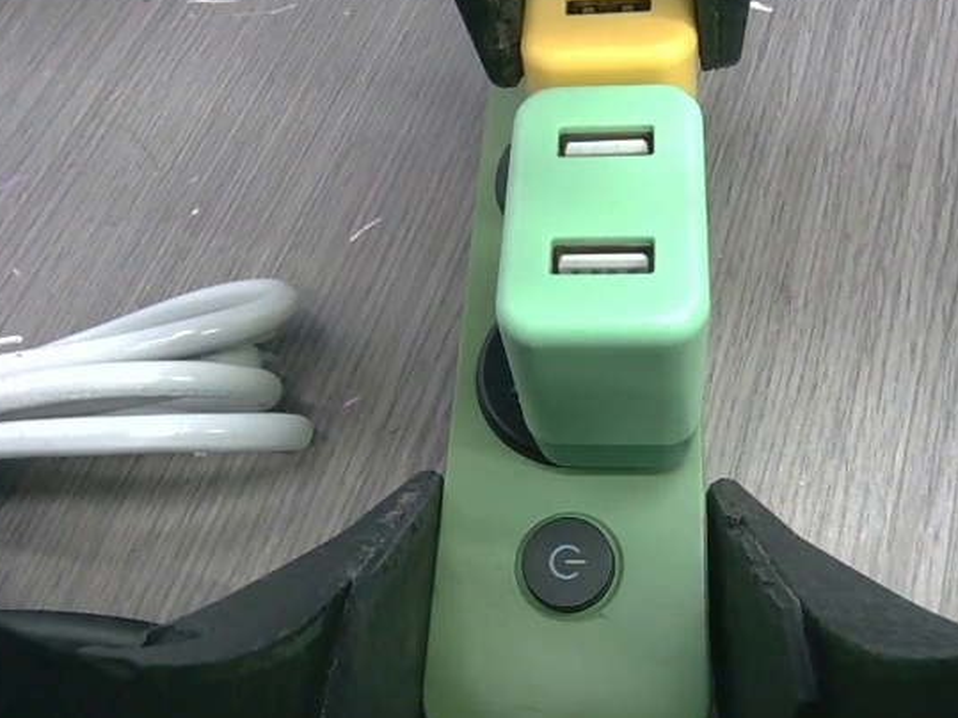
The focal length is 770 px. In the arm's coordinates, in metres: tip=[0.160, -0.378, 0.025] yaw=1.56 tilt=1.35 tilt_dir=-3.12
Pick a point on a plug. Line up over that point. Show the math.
Plug: pixel (603, 283)
Going straight down, the gripper lands at: (571, 497)
Gap right in the picture ≈ 0.014 m
Gap up in the picture ≈ 0.003 m
Picture right, in the arm's axes = (cos(yaw), sin(yaw)) = (cos(1.56), sin(1.56)) = (0.011, 1.000)
Picture up, in the arm's axes = (-sin(yaw), cos(yaw)) = (-1.000, 0.011)
Move = gap right * picture right + gap up * picture up = 0.014 * (0.011, 1.000) + 0.003 * (-1.000, 0.011) = (-0.003, 0.014) m
Goal = tip + move = (0.160, -0.378) + (-0.003, 0.014) = (0.157, -0.364) m
Distance to move = sqrt((-0.003)^2 + 0.014^2) = 0.014 m
Lined up before the move (within 0.02 m)? 0.014 < 0.02, so yes
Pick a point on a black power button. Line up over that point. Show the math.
Black power button: pixel (566, 550)
Going straight down, the gripper lands at: (571, 497)
Gap right in the picture ≈ 0.002 m
Gap up in the picture ≈ -0.017 m
Picture right, in the arm's axes = (cos(yaw), sin(yaw)) = (cos(1.56), sin(1.56)) = (0.011, 1.000)
Picture up, in the arm's axes = (-sin(yaw), cos(yaw)) = (-1.000, 0.011)
Move = gap right * picture right + gap up * picture up = 0.002 * (0.011, 1.000) + (-0.017) * (-1.000, 0.011) = (0.017, 0.002) m
Goal = tip + move = (0.160, -0.378) + (0.017, 0.002) = (0.177, -0.376) m
Distance to move = sqrt(0.017^2 + 0.002^2) = 0.017 m
Lined up before the move (within 0.02 m)? 0.017 < 0.02, so yes
